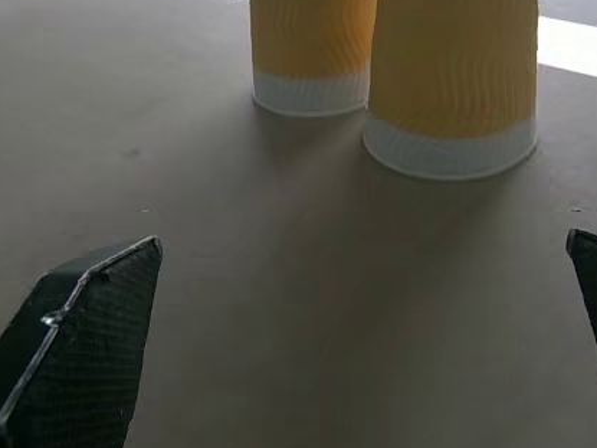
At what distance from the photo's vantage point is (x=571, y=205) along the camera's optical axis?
0.201 metres

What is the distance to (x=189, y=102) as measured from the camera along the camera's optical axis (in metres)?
0.290

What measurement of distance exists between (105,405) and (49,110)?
0.842 ft

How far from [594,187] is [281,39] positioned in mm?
143

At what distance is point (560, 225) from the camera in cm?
19.4

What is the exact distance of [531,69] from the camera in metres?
0.208

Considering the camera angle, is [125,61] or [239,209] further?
[125,61]

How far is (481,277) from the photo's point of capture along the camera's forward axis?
17.8cm

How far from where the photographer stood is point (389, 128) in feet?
0.730

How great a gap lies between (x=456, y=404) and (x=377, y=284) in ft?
0.156

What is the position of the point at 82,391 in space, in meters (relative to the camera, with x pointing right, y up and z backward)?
(-0.027, -0.021, -0.073)

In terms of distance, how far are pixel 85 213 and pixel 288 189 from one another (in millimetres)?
80

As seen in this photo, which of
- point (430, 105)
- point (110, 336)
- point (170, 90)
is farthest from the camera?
point (170, 90)

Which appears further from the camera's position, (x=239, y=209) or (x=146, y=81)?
(x=146, y=81)

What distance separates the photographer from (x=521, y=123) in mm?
215

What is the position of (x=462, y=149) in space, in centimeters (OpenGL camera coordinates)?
(6.1, 2.8, -21.0)

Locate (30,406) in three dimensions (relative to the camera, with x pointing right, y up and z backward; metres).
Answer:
(-0.029, -0.020, -0.063)

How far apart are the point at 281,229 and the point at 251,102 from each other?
101 mm

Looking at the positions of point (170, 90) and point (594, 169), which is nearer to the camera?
point (594, 169)

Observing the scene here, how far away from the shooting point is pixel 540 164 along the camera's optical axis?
8.70 inches

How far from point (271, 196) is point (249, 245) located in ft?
0.093

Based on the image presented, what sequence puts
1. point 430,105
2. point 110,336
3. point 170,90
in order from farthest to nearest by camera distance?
point 170,90 > point 430,105 > point 110,336

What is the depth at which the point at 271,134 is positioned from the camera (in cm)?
25.9
